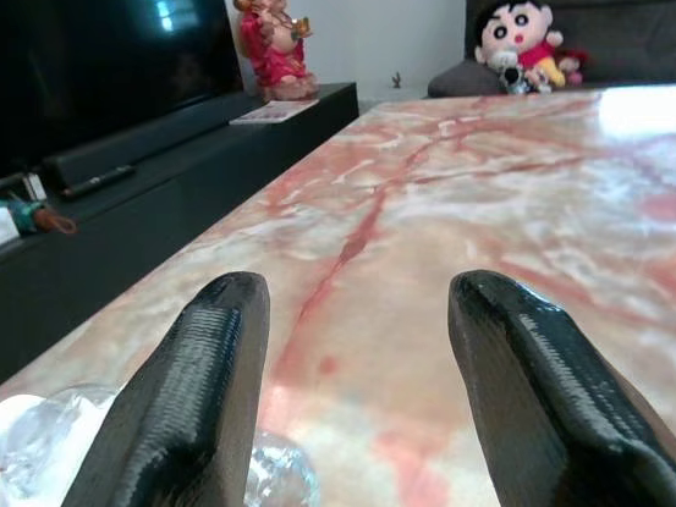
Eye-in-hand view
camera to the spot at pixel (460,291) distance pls 9.7 cm
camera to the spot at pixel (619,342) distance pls 25.3 cm
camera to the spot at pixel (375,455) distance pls 21.2 cm
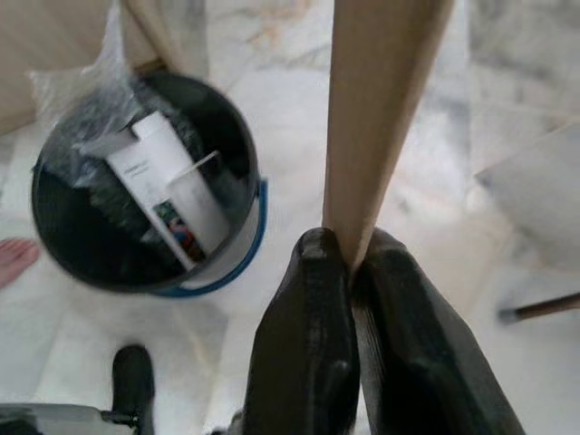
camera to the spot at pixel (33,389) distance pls 69.7 cm
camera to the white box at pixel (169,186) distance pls 58.1 cm
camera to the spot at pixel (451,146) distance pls 74.8 cm
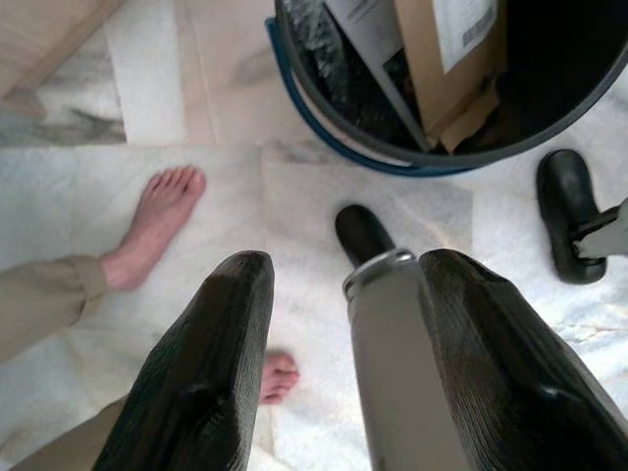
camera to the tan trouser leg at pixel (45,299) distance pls 50.2 cm
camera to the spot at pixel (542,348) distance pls 6.2 cm
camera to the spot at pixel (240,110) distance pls 64.4 cm
